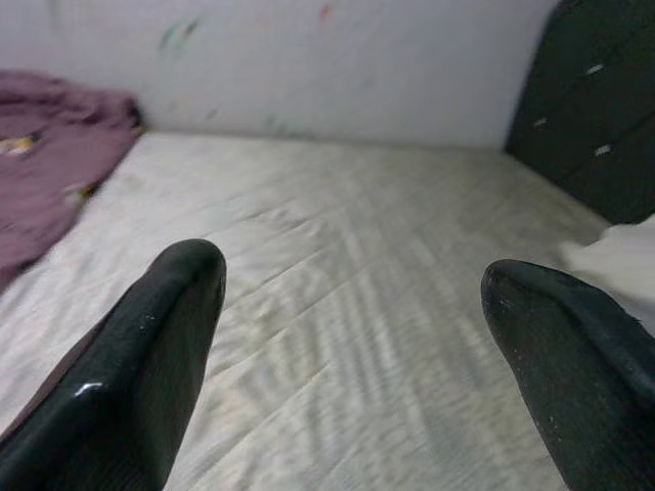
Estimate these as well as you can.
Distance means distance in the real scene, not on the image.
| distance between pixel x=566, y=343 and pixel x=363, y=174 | 116 cm |
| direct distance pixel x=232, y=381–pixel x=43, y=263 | 42 cm |
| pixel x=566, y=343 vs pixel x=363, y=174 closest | Pixel x=566, y=343 |
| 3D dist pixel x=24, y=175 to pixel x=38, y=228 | 24 cm |
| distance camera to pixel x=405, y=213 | 102 cm |
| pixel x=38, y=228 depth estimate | 75 cm |
